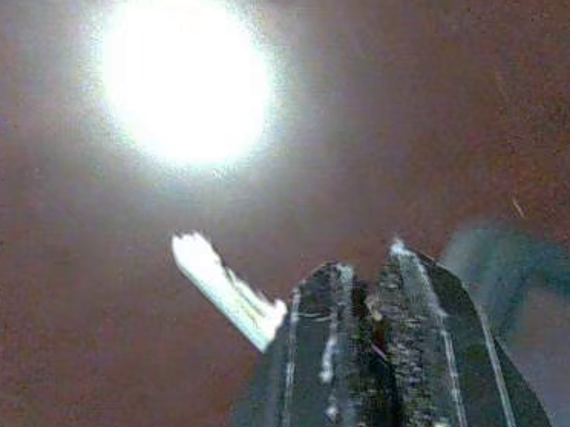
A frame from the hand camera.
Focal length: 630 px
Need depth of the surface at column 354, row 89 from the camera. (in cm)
15.8 cm.
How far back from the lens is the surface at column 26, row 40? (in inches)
6.5 in.
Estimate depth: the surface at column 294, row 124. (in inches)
6.2 in.
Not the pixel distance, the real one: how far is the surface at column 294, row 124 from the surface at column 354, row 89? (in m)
0.018 m.
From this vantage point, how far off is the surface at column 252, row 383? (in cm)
7.9 cm.
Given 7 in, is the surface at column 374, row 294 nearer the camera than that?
Yes.
